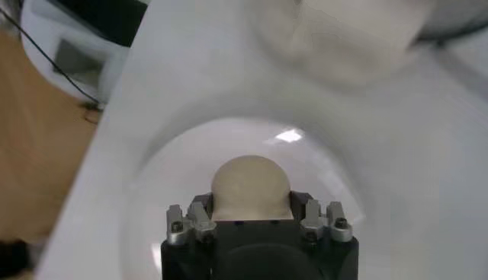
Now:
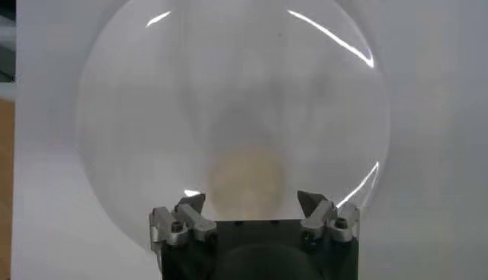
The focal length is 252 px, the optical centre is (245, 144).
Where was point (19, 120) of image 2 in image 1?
[80, 176]
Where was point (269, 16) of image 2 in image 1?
[296, 167]
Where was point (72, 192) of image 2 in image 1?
[97, 247]
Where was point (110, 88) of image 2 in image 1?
[158, 182]
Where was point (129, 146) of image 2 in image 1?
[155, 229]
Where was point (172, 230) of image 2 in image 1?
on the gripper
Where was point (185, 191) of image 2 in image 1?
hidden
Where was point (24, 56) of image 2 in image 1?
[103, 129]
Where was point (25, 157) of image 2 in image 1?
[73, 206]
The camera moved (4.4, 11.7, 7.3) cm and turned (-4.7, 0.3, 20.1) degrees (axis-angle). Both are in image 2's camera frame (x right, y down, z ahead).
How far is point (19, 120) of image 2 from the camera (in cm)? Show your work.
Same point in image 1: (80, 176)
Lens distortion: small
With the camera's turn undone = (80, 176) rotated by (4.7, -0.3, -20.1) degrees = (98, 210)
Shift in y = 210 - 120 = 90 px
Pixels from centre = 210 - 144 = 66 px
Depth = (focal length × move down - pixels from centre × move ahead) / shift = (252 × 11.7 - 66 × 7.3) / 90 = (2948.4 - 481.8) / 90 = 2466.6 / 90 = 27.4 cm
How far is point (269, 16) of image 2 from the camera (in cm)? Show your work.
Same point in image 1: (296, 167)
Lens distortion: small
With the camera's turn undone = (296, 167) rotated by (4.7, -0.3, -20.1) degrees = (296, 128)
Shift in y = 128 - 16 = 112 px
Pixels from centre = 128 - 144 = -16 px
Depth = (focal length × move down - pixels from centre × move ahead) / shift = (252 × 11.7 - (-16) × 7.3) / 112 = (2948.4 - (-116.8)) / 112 = 3065.2 / 112 = 27.4 cm
